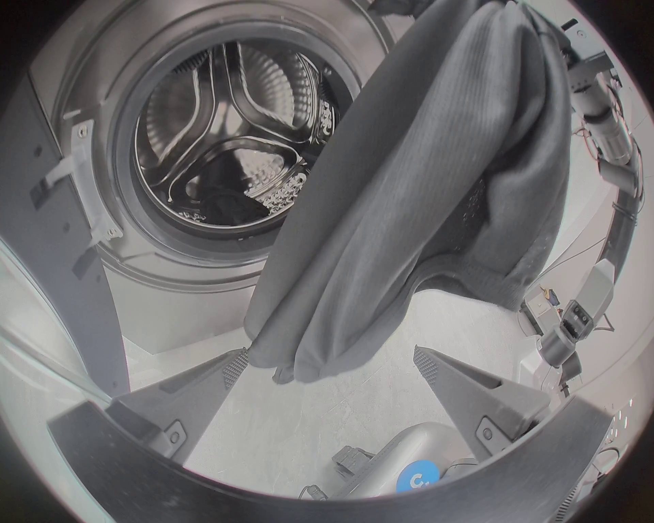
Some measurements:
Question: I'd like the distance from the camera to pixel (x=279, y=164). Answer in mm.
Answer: 503mm

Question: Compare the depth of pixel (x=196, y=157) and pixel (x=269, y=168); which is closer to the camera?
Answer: pixel (x=196, y=157)

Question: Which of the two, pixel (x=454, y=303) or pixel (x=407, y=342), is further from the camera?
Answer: pixel (x=454, y=303)

